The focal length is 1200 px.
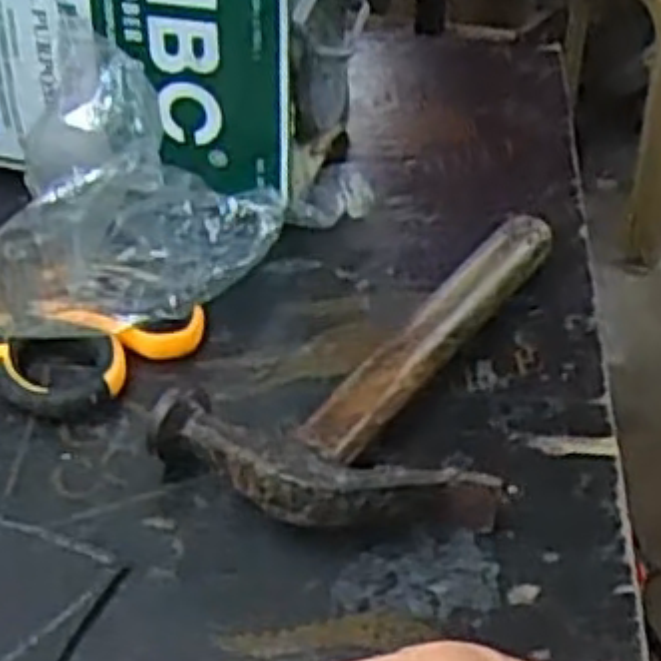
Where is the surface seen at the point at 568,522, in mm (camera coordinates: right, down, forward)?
(77, 62, 392)

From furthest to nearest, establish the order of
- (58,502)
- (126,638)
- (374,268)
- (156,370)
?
1. (374,268)
2. (156,370)
3. (58,502)
4. (126,638)

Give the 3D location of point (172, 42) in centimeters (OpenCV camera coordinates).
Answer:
(-6.6, -11.9, 49.8)

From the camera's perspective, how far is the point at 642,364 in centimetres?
161.1

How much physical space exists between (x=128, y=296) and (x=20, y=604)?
0.455ft

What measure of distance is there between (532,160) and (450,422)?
0.642 feet

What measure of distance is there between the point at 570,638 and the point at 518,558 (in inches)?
1.30

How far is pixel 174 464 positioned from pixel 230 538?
3.7 cm

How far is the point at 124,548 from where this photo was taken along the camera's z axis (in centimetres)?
38.3

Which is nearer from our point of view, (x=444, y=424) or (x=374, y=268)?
(x=444, y=424)

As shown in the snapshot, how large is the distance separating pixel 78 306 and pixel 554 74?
315 millimetres

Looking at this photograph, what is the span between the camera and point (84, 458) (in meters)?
0.419

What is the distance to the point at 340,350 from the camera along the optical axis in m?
0.467

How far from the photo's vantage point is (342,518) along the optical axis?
382 mm

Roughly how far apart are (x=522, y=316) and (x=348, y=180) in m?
0.110

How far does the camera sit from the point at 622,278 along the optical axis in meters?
1.709

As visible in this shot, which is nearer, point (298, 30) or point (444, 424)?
point (444, 424)

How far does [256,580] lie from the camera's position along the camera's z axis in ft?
1.231

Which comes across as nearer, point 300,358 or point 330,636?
point 330,636

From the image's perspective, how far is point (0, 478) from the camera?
1.356 feet

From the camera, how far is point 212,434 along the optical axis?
397mm

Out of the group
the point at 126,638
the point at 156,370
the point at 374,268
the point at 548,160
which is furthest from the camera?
the point at 548,160

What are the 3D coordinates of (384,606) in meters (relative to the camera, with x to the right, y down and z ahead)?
(0.016, 0.085, 0.367)
